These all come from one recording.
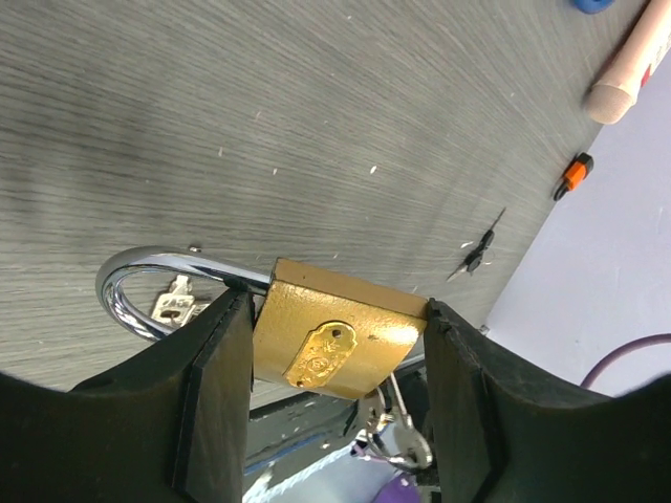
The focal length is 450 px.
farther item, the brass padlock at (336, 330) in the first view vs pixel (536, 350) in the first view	Pixel (536, 350) in the first view
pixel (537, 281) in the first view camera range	28.9in
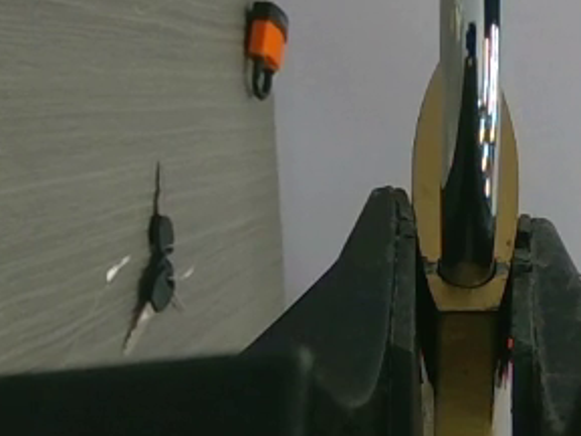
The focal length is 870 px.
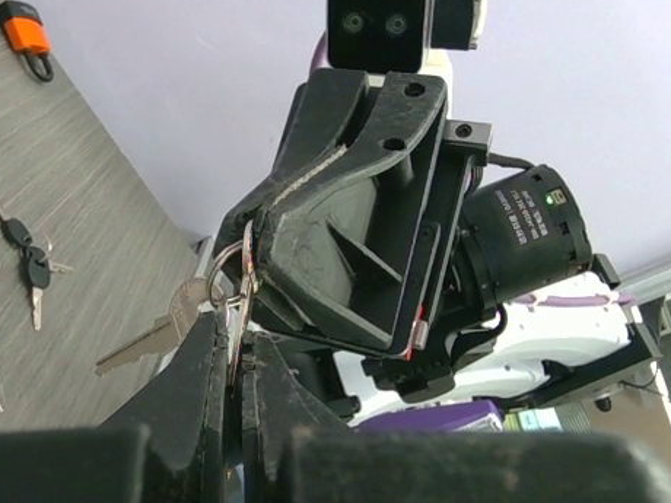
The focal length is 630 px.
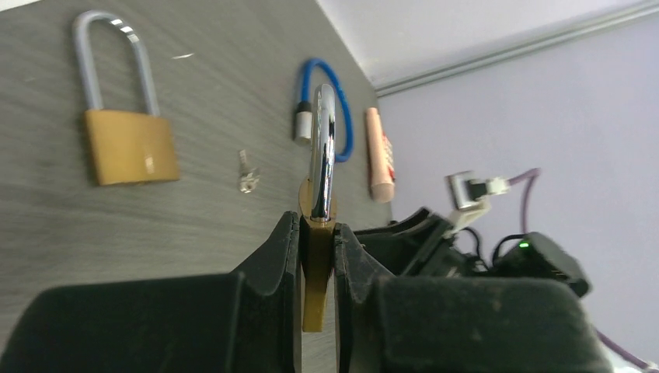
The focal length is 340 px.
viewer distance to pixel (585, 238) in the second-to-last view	11.7in
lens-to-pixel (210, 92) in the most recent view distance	12.3in
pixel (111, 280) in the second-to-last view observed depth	20.8in
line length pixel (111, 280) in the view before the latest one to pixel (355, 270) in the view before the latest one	14.9in
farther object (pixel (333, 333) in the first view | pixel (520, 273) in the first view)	Pixel (520, 273) in the first view
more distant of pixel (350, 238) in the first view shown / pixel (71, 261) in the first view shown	Pixel (350, 238) in the first view shown
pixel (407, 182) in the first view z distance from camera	12.7in
